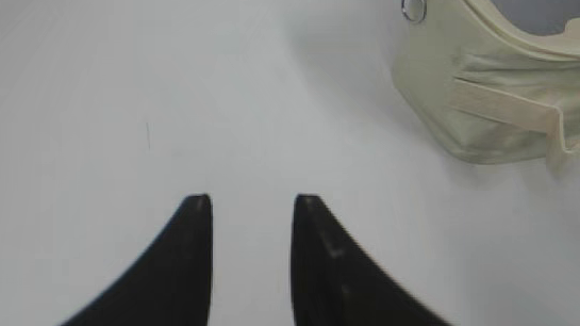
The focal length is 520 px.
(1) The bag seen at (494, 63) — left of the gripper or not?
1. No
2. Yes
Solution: 1
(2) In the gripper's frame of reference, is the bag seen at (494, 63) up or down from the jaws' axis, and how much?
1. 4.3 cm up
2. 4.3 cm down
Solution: 2
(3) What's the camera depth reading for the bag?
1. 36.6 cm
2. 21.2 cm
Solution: 1
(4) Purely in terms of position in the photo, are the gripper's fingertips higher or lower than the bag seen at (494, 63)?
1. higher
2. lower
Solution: 2
